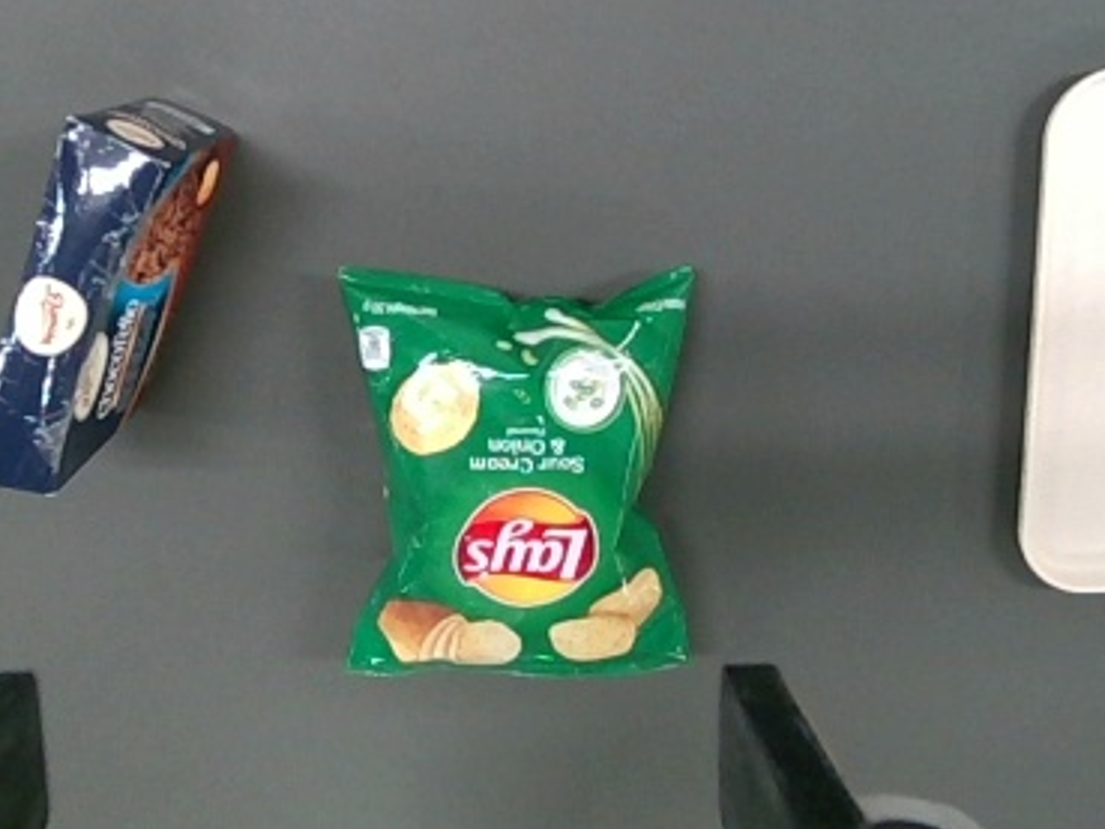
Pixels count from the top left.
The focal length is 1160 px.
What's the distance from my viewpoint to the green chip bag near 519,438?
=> Measured from the camera, the green chip bag near 519,438 is 20.3in away.
